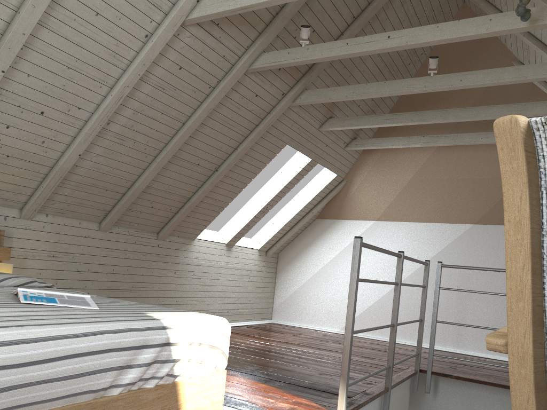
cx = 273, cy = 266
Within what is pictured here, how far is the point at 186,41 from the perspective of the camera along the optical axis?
2589 millimetres

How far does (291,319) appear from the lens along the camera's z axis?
5.64 metres

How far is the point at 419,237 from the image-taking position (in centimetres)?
495

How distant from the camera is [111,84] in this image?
8.36 ft

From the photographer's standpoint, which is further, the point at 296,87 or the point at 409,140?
the point at 409,140

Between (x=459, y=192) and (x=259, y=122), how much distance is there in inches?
87.8

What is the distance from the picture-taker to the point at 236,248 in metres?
4.98

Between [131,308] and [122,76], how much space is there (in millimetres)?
1559

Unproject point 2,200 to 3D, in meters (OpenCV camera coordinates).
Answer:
(-1.60, -0.39, 2.78)

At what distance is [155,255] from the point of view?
395cm

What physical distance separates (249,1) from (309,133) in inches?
71.6

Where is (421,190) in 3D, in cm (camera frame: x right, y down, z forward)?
(150, -77, 475)

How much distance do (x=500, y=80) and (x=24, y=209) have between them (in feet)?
9.75

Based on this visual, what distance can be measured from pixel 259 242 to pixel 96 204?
2.35 metres

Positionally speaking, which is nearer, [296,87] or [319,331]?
[296,87]

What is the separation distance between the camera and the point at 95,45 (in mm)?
2317

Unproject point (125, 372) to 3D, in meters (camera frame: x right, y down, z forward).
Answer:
(-0.39, 0.28, 1.22)

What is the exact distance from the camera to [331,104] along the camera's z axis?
3.84 metres

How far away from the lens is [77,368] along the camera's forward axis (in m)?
1.08

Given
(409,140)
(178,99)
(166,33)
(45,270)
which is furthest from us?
(409,140)

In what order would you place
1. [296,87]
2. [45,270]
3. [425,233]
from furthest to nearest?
[425,233] → [296,87] → [45,270]

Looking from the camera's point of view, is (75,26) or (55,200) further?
(55,200)

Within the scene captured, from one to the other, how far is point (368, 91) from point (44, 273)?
8.12 ft
